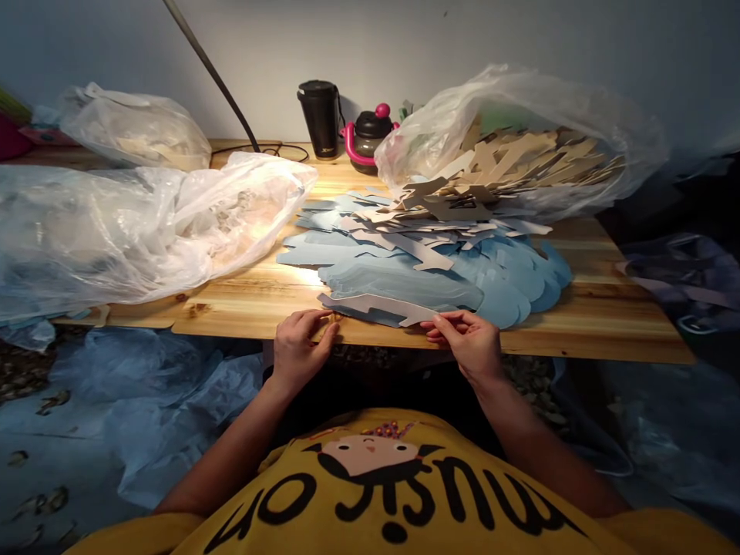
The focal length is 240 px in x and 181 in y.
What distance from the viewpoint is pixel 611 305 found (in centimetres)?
43.5

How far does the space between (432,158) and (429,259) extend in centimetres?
31.7

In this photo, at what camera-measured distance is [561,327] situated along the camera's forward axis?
40.1 cm

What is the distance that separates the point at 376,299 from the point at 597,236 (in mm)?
518

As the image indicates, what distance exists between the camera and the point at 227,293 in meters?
0.397

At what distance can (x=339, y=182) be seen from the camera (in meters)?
0.627

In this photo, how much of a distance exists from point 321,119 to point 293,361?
69.5 cm

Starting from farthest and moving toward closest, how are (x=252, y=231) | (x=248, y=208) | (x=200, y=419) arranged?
(x=200, y=419)
(x=248, y=208)
(x=252, y=231)

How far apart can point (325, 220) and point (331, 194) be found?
0.150 meters

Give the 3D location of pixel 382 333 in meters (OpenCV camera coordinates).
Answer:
(0.019, 0.115, 0.376)

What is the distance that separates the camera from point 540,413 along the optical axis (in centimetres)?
69.1

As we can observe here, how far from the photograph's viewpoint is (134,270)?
34.6 centimetres

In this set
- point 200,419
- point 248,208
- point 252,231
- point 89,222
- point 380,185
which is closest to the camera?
point 89,222

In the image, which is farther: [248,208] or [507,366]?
[507,366]

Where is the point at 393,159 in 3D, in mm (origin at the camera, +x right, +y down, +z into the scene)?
(52, -353, 552)

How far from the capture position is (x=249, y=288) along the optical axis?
0.404 m

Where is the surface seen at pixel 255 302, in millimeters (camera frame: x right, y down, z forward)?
(-189, 56, 390)

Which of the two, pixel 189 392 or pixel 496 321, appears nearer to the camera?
pixel 496 321

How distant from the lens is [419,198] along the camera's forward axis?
361mm

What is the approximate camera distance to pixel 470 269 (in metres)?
0.397

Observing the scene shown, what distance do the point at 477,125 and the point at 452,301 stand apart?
46.4 centimetres

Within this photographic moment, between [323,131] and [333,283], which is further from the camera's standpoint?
[323,131]

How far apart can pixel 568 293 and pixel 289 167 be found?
1.929ft
